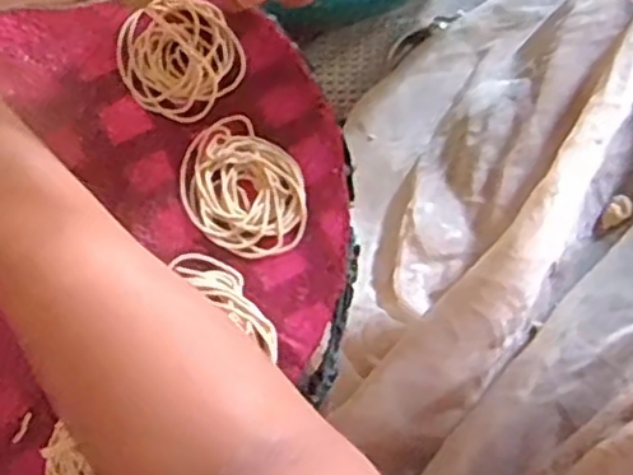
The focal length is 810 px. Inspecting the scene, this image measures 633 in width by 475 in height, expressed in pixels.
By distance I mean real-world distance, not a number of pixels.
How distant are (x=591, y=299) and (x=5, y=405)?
0.345m

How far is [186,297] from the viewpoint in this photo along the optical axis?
1.170ft

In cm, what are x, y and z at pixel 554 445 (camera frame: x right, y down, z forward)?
(13.2, 11.6, 48.5)

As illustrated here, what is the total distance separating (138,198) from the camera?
0.444m

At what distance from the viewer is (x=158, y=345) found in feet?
1.104

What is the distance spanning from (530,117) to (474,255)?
96 mm

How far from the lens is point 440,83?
0.647m

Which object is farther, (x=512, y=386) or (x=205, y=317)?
(x=512, y=386)

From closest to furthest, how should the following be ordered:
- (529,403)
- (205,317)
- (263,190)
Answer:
(205,317), (263,190), (529,403)

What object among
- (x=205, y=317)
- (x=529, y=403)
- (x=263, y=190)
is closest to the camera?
(x=205, y=317)

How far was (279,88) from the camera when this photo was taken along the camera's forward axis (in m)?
0.457

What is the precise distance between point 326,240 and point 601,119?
19.2cm

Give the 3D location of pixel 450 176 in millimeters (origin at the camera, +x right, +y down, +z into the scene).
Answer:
(90, -43, 570)

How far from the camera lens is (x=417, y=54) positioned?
26.36 inches

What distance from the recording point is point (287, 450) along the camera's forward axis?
1.080 feet

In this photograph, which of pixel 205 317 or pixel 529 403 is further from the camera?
pixel 529 403

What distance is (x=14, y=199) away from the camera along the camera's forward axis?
336 mm

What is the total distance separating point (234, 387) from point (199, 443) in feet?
0.088

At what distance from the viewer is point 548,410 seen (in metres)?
0.490

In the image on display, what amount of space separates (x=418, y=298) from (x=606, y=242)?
129 millimetres

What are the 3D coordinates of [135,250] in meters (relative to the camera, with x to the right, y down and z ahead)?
(-0.081, 0.006, 0.358)

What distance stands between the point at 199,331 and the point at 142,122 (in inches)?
6.38
